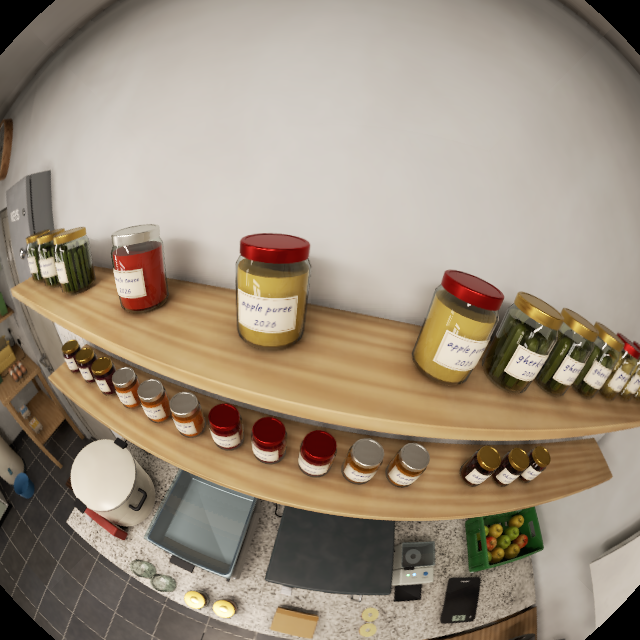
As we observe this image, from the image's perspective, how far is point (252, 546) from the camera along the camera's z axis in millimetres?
637

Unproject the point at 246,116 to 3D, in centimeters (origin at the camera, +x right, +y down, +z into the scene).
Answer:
(-10.3, -28.6, 26.0)

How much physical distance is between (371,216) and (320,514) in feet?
2.331

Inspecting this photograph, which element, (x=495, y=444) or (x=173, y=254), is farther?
(x=495, y=444)

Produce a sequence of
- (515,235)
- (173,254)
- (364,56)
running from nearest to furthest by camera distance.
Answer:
1. (364,56)
2. (515,235)
3. (173,254)

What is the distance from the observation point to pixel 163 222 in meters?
0.356

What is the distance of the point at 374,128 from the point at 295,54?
165 millimetres

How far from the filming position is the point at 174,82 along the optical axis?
0.226 m

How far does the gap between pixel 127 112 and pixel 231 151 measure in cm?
27.8

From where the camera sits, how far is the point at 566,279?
0.281 metres

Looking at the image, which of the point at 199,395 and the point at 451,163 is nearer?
the point at 451,163

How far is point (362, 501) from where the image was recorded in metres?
0.382

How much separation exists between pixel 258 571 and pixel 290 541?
375 mm

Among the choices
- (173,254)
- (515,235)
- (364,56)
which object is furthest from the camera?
(173,254)

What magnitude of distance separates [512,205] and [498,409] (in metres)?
0.279

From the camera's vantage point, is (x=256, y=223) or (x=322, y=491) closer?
(x=256, y=223)

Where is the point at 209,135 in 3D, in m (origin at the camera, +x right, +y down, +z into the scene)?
(-0.165, -0.276, 0.277)

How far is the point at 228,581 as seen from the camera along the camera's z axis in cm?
46.8

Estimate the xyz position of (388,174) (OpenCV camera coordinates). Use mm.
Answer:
(89, -189, 279)

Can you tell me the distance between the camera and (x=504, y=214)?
267 mm

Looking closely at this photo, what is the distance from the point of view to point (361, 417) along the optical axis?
0.692 feet

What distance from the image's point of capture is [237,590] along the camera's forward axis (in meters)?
0.464

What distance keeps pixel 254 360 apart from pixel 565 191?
1.694ft
